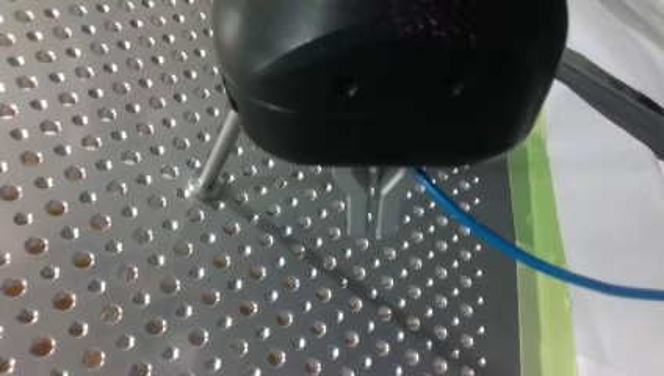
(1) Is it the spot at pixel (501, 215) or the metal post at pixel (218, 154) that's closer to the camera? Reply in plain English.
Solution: I'd say the metal post at pixel (218, 154).
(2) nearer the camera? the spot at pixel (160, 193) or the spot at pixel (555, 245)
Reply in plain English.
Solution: The spot at pixel (160, 193) is closest.
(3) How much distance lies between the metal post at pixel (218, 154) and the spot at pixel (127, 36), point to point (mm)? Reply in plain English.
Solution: About 114 mm apart.
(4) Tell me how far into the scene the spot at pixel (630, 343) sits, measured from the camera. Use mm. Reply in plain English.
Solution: Roughly 369 mm.
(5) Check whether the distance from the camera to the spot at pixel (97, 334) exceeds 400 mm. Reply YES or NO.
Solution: NO
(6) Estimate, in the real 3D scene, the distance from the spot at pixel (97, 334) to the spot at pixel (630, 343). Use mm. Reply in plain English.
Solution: Somewhere around 371 mm.
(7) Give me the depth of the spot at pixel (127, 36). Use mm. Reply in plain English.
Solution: Estimated at 286 mm.
